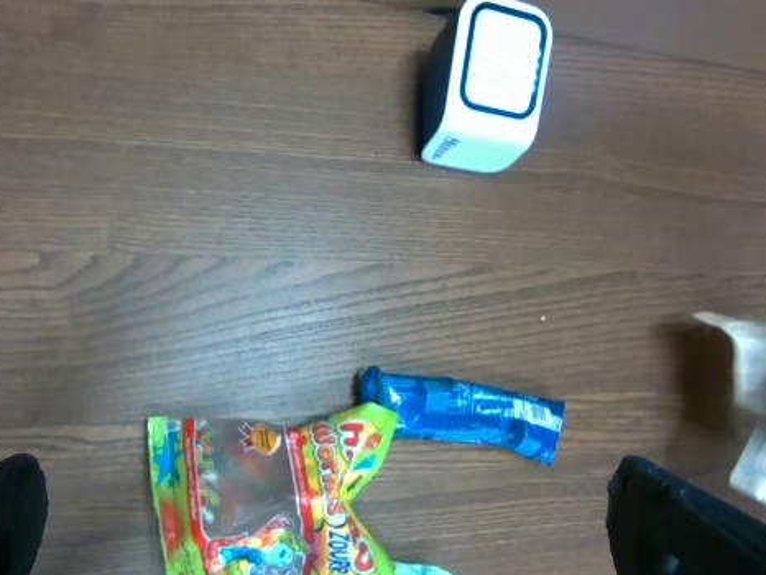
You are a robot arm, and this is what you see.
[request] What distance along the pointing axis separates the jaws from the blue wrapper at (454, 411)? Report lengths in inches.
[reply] 10.5
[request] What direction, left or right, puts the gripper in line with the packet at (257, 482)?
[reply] left
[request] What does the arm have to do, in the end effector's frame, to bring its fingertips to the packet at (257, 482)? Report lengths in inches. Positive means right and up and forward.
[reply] (-1.7, -7.9, 7.9)
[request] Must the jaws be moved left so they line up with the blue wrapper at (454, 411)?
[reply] nope
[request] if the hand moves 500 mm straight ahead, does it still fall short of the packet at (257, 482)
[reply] nope
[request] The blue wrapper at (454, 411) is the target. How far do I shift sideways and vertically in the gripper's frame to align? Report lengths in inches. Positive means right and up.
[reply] (4.2, -7.6)
